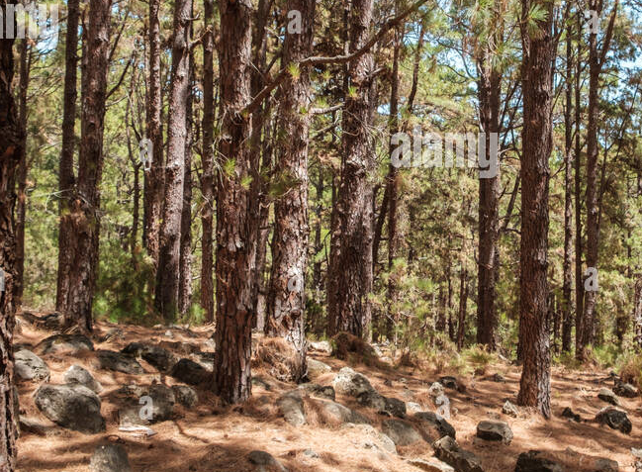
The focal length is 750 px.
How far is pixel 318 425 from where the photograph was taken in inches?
238

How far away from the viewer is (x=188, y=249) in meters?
18.1

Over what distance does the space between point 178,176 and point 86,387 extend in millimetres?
5842

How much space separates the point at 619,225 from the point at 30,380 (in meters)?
17.5

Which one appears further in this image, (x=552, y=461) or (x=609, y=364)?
(x=609, y=364)

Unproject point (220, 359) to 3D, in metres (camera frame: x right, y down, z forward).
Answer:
(-0.77, 0.97, 6.23)

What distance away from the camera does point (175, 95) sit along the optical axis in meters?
11.1

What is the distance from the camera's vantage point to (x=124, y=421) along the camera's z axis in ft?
18.5

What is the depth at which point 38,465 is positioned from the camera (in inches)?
185

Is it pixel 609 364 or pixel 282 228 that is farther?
pixel 609 364

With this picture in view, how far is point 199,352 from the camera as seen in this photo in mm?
7892

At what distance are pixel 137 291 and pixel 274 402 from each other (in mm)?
6882

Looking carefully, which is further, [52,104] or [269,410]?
[52,104]

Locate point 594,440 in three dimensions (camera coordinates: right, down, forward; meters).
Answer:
(2.80, 2.11, 7.48)

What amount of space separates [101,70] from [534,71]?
16.1ft

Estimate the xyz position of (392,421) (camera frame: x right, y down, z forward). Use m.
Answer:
(0.63, 1.59, 6.53)

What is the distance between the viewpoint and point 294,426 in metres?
5.88

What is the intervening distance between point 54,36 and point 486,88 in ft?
38.5

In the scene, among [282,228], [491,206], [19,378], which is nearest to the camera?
[19,378]

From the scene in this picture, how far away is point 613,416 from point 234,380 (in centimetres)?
454

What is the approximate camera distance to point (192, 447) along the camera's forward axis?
533 centimetres

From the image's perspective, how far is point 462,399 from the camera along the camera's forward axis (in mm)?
8260

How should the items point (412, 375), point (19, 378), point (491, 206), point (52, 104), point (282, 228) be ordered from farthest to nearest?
point (52, 104) → point (491, 206) → point (412, 375) → point (282, 228) → point (19, 378)
